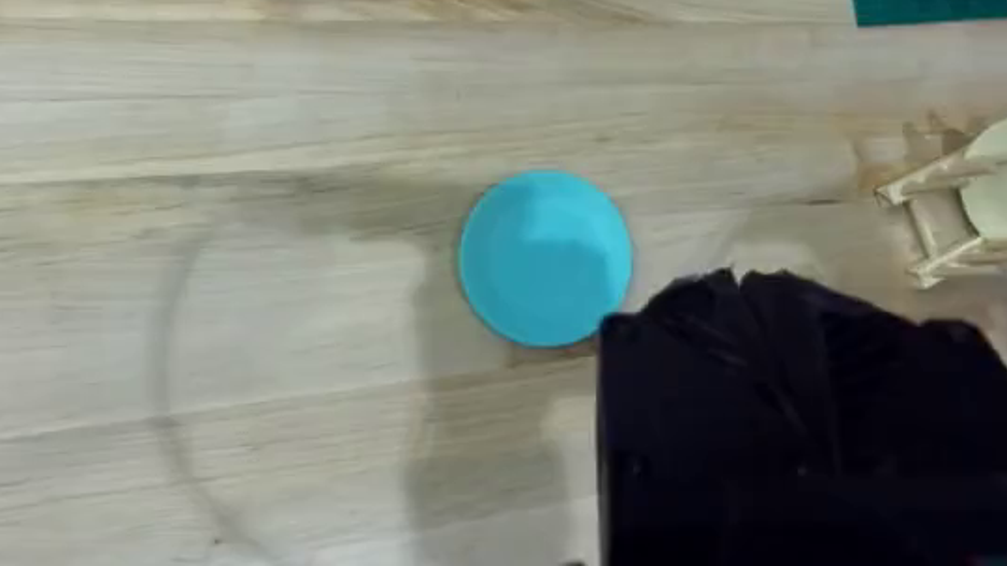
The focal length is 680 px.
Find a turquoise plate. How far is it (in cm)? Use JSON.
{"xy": [546, 258], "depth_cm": 45.0}
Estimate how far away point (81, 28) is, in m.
0.391
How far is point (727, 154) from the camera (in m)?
0.495
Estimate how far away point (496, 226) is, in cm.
44.1
